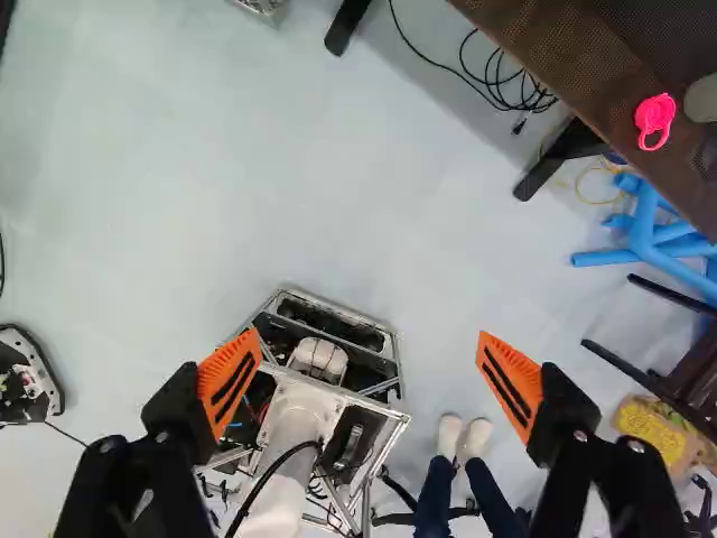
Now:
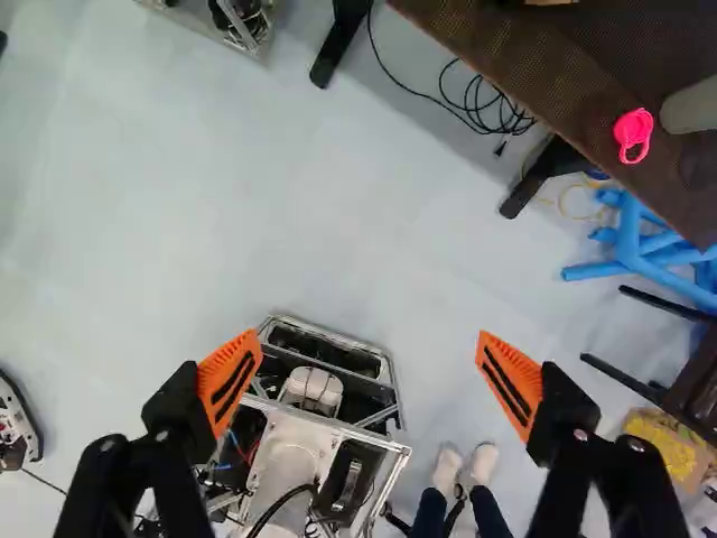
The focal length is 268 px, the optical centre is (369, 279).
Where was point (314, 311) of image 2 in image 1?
[322, 285]
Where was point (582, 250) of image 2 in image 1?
[594, 236]
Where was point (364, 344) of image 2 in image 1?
[369, 320]
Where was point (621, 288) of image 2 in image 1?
[629, 277]
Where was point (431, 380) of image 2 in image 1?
[433, 357]
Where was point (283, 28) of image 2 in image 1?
out of view
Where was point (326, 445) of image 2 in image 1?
[331, 410]
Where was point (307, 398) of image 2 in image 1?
[314, 366]
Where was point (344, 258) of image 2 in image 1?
[353, 234]
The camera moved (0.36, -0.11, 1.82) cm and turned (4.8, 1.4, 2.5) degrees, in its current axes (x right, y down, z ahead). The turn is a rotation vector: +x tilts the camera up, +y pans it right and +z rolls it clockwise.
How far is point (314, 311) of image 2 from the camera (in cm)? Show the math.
In image 1: (322, 285)
Lens distortion: small
With the camera's turn undone = (322, 285) rotated by (-4.8, -1.4, -2.5) degrees = (316, 310)
Shift in x = 316 - 314 = 2 px, too small to triangulate
Depth by eye ≈ 120.4 cm
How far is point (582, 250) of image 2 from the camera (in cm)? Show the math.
In image 1: (594, 236)
Lens distortion: small
With the camera's turn undone = (594, 236) rotated by (-4.8, -1.4, -2.5) degrees = (579, 250)
Shift in x = 579 - 582 = -3 px, too small to triangulate
Depth by eye ≈ 118.1 cm
